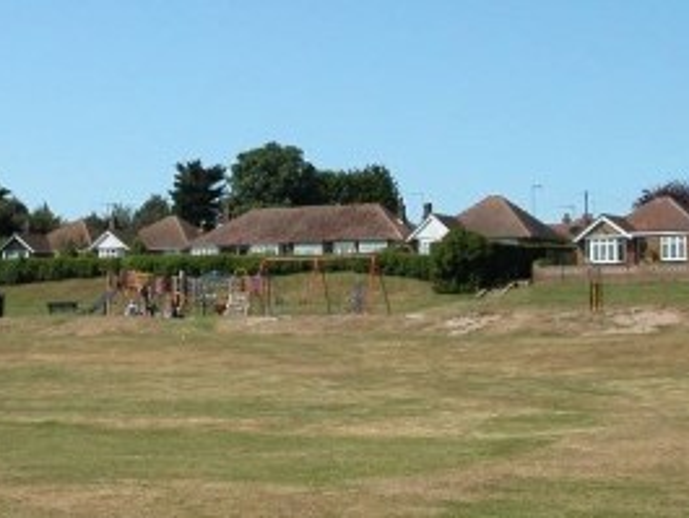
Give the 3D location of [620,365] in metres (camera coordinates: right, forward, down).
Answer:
(6.82, 40.07, 2.64)

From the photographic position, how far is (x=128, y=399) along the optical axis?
33.7m

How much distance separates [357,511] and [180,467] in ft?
16.2

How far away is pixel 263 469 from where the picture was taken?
1968 centimetres

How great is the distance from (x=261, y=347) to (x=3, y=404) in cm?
1658

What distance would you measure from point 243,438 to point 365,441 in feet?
6.51

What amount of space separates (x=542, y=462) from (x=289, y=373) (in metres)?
20.2

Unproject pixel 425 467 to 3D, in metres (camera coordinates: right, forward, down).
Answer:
(1.00, 19.90, 2.58)

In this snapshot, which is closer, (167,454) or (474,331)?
(167,454)

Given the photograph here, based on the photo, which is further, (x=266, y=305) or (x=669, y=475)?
(x=266, y=305)

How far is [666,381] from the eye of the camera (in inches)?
1402

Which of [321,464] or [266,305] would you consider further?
[266,305]

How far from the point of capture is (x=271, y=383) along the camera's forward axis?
37.0m

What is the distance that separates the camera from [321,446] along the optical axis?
23339mm

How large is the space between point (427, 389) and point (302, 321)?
23.7 meters

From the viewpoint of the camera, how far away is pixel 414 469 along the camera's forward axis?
769 inches

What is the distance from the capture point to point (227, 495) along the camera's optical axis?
16710 mm

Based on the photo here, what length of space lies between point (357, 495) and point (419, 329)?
38164mm

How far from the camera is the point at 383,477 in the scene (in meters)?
18.6

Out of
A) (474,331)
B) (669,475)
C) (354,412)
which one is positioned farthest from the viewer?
(474,331)

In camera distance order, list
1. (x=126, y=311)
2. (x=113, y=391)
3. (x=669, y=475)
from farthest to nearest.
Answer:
(x=126, y=311), (x=113, y=391), (x=669, y=475)

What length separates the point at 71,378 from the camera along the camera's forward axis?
39.7 meters

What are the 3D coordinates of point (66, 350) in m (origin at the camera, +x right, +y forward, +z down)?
(-8.74, 49.95, 2.86)
